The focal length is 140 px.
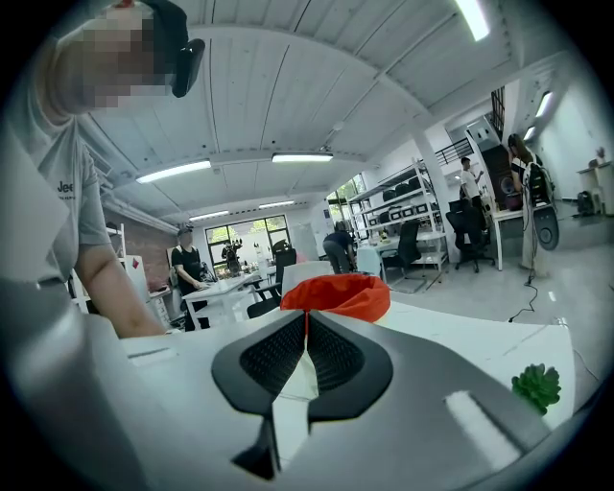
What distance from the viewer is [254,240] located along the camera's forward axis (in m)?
5.010

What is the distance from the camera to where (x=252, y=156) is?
232.9 cm

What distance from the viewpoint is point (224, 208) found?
13.969 ft

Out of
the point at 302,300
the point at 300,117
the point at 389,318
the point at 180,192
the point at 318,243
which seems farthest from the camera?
the point at 318,243

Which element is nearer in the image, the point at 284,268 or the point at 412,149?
the point at 284,268

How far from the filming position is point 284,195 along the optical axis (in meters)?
4.516

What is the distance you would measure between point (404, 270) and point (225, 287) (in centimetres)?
290.6

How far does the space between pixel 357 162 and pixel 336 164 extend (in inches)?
22.95

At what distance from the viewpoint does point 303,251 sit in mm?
5484

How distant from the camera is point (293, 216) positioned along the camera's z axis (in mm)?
5261

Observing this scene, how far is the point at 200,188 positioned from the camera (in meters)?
2.964

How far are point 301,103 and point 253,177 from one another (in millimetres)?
2181

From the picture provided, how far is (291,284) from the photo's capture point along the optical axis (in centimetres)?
109.9

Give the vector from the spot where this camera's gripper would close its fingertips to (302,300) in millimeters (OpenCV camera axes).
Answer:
(-3, 85, 195)

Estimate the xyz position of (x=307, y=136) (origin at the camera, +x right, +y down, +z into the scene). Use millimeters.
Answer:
(3, -1868, 2368)

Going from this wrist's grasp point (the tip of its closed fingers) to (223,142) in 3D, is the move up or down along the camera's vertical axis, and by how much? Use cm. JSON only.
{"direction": "up", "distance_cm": 159.4}

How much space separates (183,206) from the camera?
3358 millimetres

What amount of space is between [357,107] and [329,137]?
0.802 meters

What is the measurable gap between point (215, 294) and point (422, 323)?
1.586 metres

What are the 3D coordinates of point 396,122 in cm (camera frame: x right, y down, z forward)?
(179.4, -231.5, 217.0)

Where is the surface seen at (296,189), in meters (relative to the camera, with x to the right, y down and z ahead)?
(-0.343, -1.595, 4.654)

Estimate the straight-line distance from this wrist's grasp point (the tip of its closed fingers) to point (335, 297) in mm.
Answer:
236

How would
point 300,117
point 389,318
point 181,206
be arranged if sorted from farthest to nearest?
point 181,206
point 300,117
point 389,318

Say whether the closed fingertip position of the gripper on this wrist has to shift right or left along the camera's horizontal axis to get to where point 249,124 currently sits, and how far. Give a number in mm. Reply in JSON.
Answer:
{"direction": "left", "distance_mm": 843}

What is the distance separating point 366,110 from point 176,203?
4.918 metres

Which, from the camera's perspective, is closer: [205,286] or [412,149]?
[205,286]
